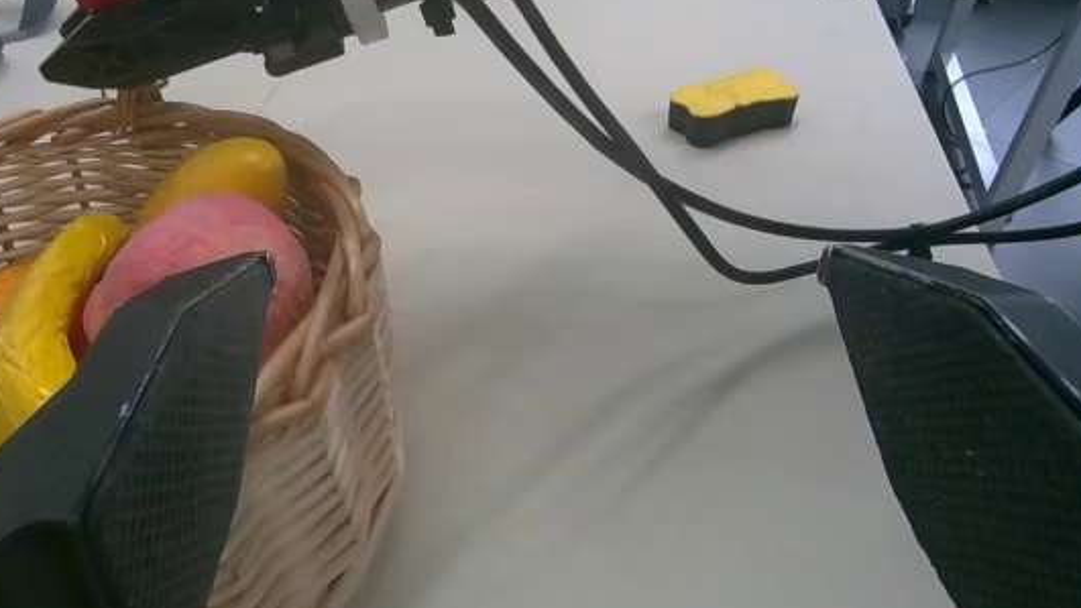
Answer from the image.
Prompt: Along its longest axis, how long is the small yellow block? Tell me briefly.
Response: 0.072 m end to end.

